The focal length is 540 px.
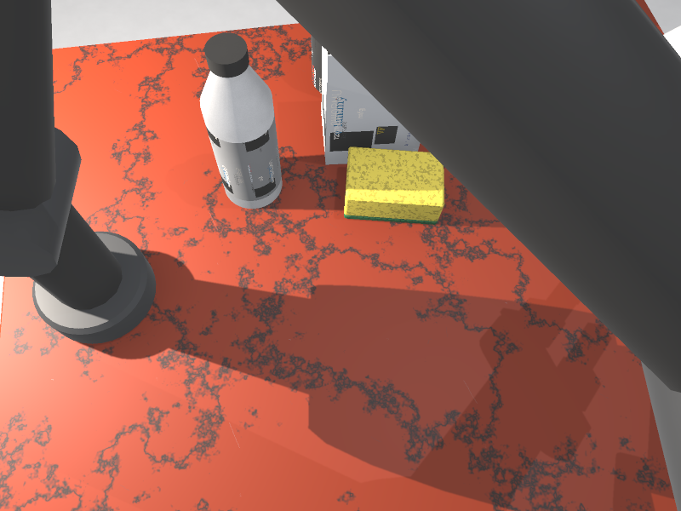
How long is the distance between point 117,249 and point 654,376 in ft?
1.378

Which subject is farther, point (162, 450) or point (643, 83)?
point (162, 450)

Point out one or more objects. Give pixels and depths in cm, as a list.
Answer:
- sponge [393, 186]: 50.1 cm

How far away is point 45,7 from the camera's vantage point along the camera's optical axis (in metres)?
0.206

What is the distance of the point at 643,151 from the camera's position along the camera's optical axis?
0.364 ft

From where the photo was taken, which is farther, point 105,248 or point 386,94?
point 105,248

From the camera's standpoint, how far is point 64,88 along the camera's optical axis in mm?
584

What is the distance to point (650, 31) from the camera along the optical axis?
0.111m

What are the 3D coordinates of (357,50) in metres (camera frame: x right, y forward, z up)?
(0.004, 0.115, 0.043)

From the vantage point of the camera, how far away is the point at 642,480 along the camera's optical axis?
43.7 cm

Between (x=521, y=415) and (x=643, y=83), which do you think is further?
(x=521, y=415)

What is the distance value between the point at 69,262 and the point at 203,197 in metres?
0.175

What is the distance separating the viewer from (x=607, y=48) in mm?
106

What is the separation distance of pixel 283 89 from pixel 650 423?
1.566 feet

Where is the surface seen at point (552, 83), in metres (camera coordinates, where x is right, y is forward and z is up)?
(0.041, 0.106, 0.033)

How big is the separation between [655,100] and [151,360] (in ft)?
1.435

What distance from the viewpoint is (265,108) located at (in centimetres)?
42.2

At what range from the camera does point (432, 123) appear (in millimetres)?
120
